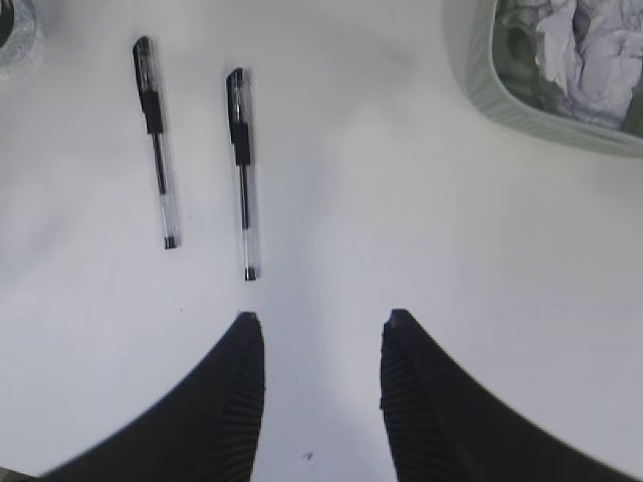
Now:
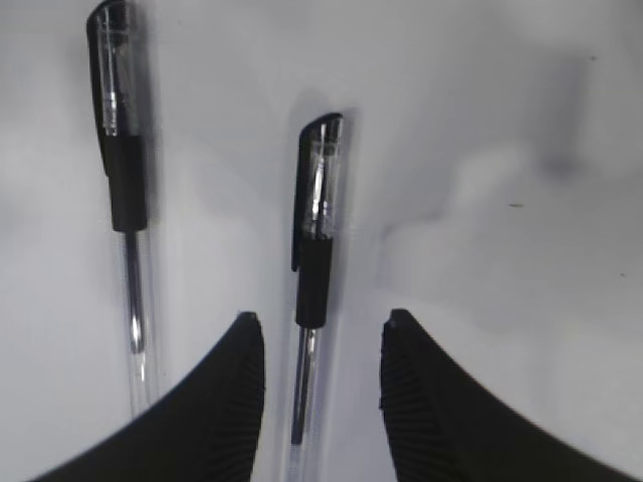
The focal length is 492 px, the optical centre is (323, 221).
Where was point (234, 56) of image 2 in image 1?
[194, 53]
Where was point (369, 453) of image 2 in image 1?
[284, 233]
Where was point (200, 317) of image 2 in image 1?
[192, 175]
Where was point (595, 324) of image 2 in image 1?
[373, 145]
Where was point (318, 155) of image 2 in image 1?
[235, 87]
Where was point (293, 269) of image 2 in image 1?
[232, 142]
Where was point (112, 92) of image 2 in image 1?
[144, 74]
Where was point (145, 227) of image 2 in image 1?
[162, 133]
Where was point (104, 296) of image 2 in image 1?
[146, 172]
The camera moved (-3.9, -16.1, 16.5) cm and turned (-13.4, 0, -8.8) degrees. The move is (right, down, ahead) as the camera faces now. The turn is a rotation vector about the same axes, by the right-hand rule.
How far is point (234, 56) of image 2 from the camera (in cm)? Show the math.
In image 1: (194, 53)
Lens distortion: small
Corrected for the turn = (194, 53) rotated by (13.4, 0, 8.8) degrees = (218, -110)
Parallax in y = -110 - 56 = -166 px
Pixels from centre = -110 - 221 = -331 px
Depth = (focal length * move down - pixels from centre * move ahead) / parallax = (492 * (-16.1) - (-331) * 16.5) / (-166) = (-7921.2 - (-5461.5)) / (-166) = -2459.7 / (-166) = 14.8 cm
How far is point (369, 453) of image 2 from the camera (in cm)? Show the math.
In image 1: (284, 233)
Lens distortion: small
Corrected for the turn = (284, 233) rotated by (13.4, 0, 8.8) degrees = (291, 111)
Parallax in y = 111 - 453 = -342 px
Pixels from centre = 111 - 221 = -110 px
Depth = (focal length * move down - pixels from centre * move ahead) / parallax = (492 * (-16.1) - (-110) * 16.5) / (-342) = (-7921.2 - (-1815)) / (-342) = -6106.2 / (-342) = 17.9 cm
